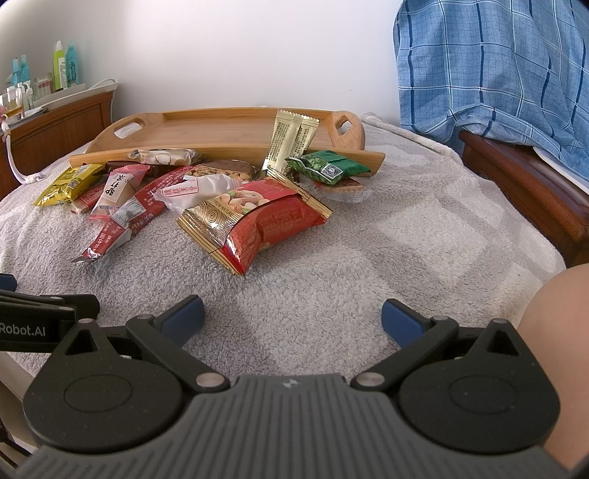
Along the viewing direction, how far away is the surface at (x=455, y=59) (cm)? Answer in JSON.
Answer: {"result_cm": 44.8}
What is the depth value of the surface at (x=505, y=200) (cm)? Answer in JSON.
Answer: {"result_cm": 29.4}
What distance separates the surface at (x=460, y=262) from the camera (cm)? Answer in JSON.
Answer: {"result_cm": 17.7}
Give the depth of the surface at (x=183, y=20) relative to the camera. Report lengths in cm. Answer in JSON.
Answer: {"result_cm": 53.7}
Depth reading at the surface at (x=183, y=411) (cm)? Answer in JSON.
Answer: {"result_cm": 4.6}
